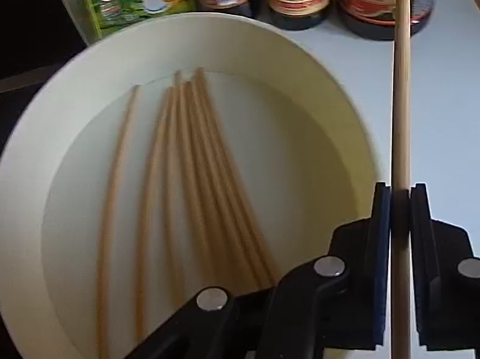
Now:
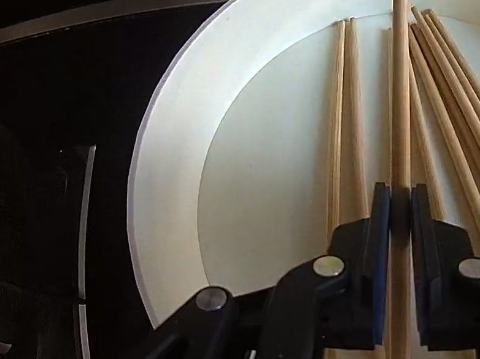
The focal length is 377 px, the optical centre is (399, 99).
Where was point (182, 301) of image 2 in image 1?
[16, 275]
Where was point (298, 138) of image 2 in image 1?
[98, 175]
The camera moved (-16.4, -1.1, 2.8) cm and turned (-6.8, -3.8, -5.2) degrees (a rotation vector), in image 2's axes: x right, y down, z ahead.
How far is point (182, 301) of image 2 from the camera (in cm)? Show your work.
Same point in image 1: (16, 275)
Lens distortion: too large to triangulate
Depth by eye ≈ 12.9 cm
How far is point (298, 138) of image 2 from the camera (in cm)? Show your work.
Same point in image 1: (98, 175)
Lens distortion: too large to triangulate
Depth by eye ≈ 20.9 cm
